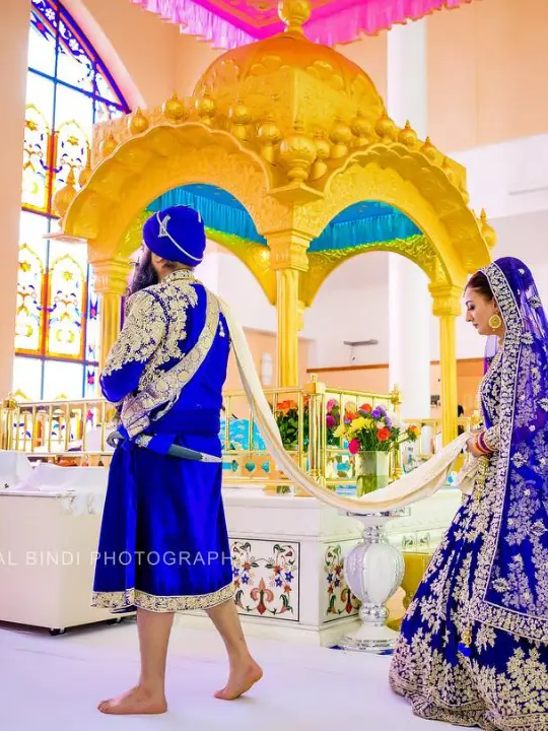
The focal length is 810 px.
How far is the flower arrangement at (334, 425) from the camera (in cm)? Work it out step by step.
Opposite edges: (334, 399), (332, 445)
Actual size ≈ 25.2 cm
Apparent size = √((334 − 332)² + (445 − 399)²) = 46 px
Distance from the camera = focal length × actual size / apparent size = 810 × 25.2 / 46 = 443.7 cm
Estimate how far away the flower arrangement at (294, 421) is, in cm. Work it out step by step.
Opposite edges: (291, 399), (291, 449)
Actual size ≈ 27.6 cm
Apparent size = 449 − 399 = 50 px
Distance from the camera = focal length × actual size / apparent size = 810 × 27.6 / 50 = 447.1 cm
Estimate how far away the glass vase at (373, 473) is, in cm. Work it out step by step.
Opposite edges: (363, 450), (363, 495)
Actual size ≈ 23.6 cm
Apparent size = 495 − 450 = 45 px
Distance from the camera = focal length × actual size / apparent size = 810 × 23.6 / 45 = 424.8 cm
